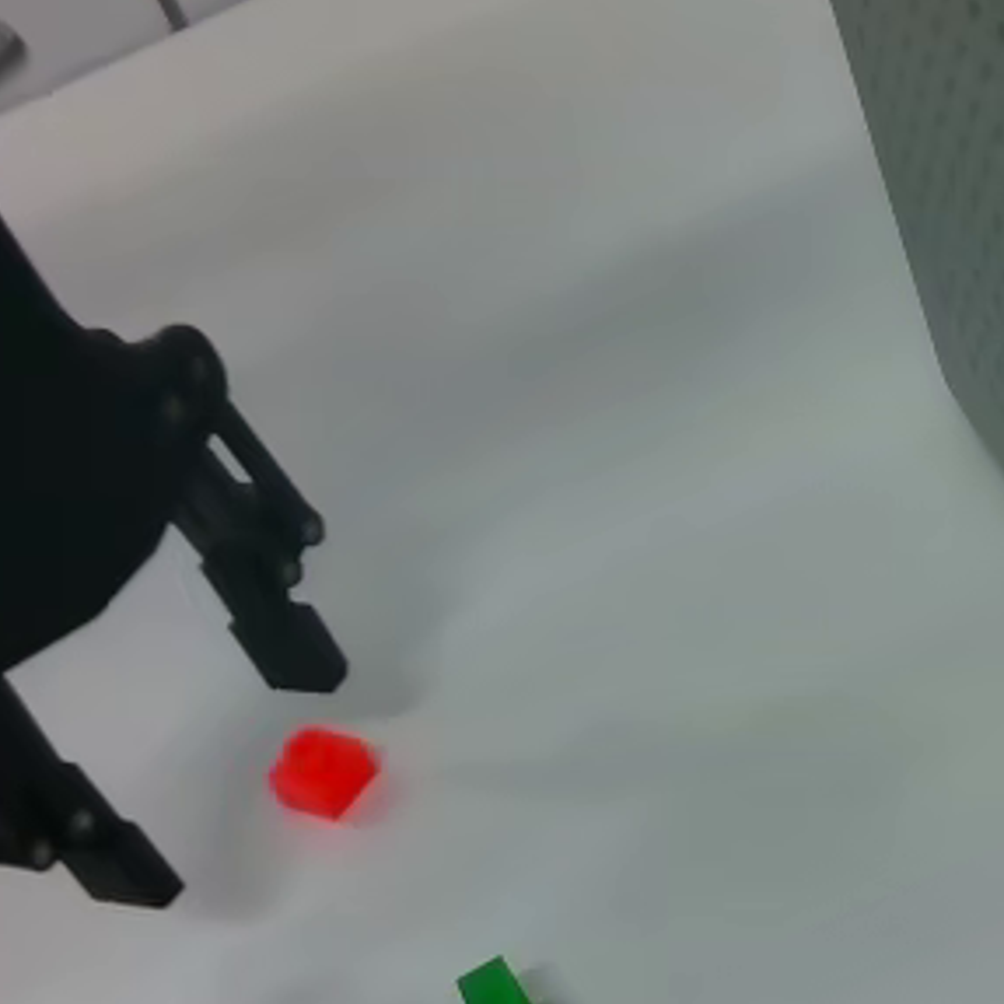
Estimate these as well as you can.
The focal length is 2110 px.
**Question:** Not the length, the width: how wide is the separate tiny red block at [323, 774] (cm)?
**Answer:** about 1.9 cm

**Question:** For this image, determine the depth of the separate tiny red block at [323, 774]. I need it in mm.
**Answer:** about 424 mm

